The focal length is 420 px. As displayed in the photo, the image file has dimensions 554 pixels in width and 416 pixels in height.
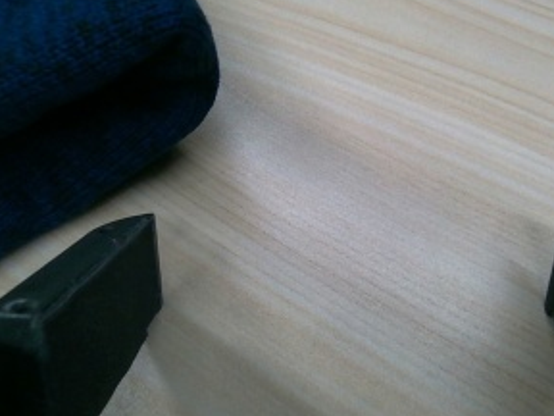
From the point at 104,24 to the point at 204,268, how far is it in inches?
2.47

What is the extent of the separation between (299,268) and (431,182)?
44 mm

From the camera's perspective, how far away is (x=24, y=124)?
0.353 ft

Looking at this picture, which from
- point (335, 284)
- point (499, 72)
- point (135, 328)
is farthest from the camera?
point (499, 72)

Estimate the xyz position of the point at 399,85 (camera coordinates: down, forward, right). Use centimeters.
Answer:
(-3.8, 12.8, 3.8)

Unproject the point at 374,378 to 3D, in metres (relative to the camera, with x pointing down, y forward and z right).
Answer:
(0.038, 0.092, 0.022)

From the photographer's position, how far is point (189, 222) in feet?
0.367

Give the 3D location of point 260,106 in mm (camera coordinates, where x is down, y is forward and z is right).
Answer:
(-31, 127, -5)

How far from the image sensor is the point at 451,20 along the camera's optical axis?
139mm

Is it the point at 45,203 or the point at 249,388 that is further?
the point at 45,203

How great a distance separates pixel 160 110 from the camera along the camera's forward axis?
118 mm

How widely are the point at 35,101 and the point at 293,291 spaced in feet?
0.252

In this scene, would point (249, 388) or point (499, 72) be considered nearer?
point (249, 388)

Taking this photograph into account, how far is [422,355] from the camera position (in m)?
0.092

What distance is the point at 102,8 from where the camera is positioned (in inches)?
4.02

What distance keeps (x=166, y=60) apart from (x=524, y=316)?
0.359 feet

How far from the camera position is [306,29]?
14.0 cm

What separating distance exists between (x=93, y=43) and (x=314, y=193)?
0.065 meters

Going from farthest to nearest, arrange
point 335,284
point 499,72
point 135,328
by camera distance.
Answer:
point 499,72, point 335,284, point 135,328

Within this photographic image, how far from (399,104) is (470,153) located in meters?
0.026

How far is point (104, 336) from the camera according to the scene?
0.064 m

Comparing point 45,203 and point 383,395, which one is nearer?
point 383,395

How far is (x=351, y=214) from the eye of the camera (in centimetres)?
11.0
